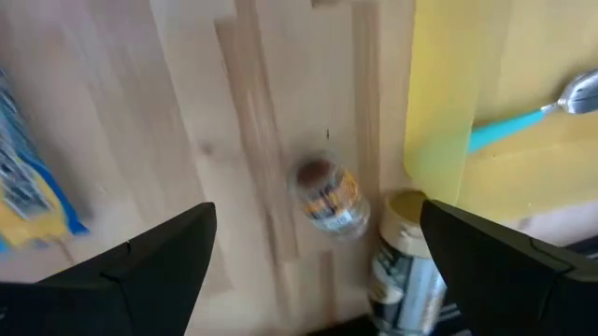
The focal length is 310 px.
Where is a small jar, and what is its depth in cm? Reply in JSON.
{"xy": [329, 202], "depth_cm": 19.2}
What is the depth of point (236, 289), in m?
0.248
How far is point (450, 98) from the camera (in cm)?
22.7
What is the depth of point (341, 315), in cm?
29.6
